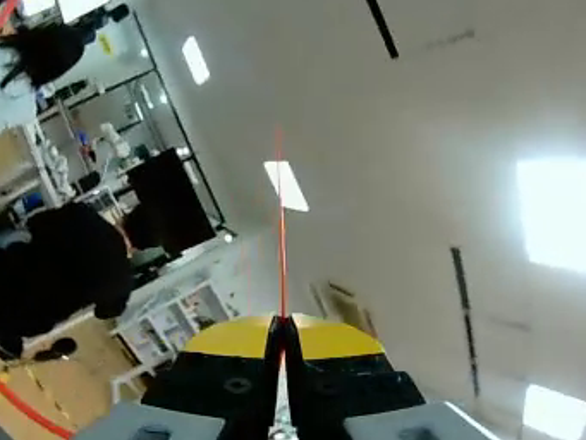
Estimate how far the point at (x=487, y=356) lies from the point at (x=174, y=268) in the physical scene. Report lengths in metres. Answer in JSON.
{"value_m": 4.03}
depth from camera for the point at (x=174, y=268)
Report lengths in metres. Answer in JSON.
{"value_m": 4.90}
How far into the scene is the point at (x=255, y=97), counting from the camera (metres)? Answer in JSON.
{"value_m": 3.53}
